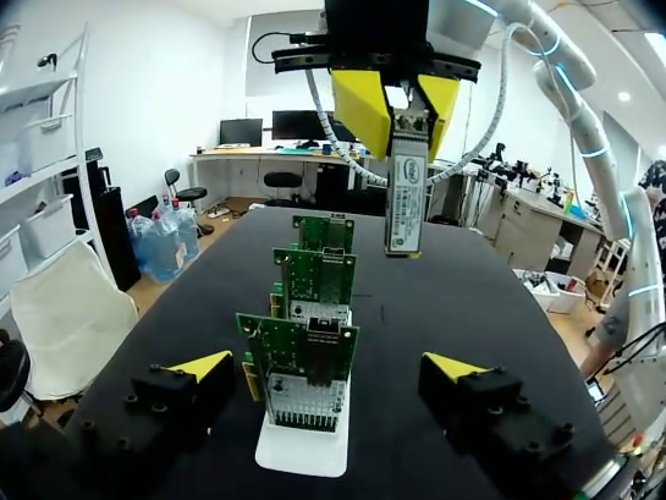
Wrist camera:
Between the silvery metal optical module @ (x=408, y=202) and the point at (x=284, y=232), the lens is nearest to the silvery metal optical module @ (x=408, y=202).
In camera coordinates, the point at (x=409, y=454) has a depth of 6.9 in.
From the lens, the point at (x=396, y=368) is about 10.8 in away.
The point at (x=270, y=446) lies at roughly 6.8 in from the camera.
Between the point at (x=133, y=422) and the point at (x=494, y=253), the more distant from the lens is the point at (x=494, y=253).
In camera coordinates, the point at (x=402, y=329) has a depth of 13.2 in.
